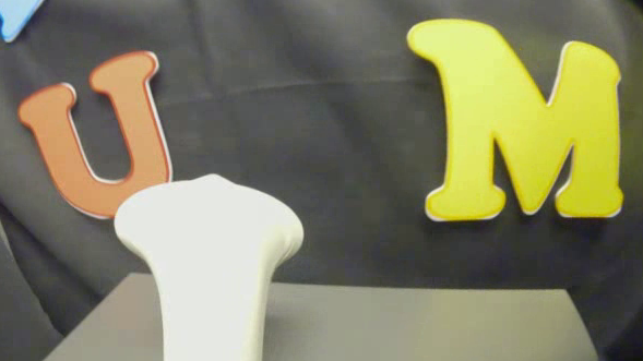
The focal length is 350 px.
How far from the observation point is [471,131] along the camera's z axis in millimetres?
411

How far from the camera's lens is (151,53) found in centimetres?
42.1

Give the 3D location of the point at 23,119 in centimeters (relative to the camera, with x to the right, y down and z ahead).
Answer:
(-48.0, -15.8, 43.5)

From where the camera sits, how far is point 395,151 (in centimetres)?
45.9

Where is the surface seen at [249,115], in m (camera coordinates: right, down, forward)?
(-0.089, -0.101, 0.454)

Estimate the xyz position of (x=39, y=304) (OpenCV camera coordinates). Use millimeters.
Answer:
(-572, 275, 507)

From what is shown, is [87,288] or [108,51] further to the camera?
[87,288]

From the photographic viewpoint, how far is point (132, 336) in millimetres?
248

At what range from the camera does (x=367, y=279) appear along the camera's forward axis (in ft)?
1.705

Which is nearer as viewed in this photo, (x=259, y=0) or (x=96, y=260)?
(x=259, y=0)

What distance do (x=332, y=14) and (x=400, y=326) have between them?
15.93 inches

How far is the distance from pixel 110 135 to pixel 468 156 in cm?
50.2

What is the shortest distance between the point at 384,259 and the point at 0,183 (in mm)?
678

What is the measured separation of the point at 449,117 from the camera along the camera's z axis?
41.4cm

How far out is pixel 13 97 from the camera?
421 millimetres

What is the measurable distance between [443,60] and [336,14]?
14.2 centimetres

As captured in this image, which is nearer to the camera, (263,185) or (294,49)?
(294,49)

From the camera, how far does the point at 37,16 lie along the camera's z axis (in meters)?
0.376

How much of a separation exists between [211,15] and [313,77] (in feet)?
0.540

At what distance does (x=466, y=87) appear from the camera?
0.394 metres

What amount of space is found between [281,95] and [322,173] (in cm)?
13.0
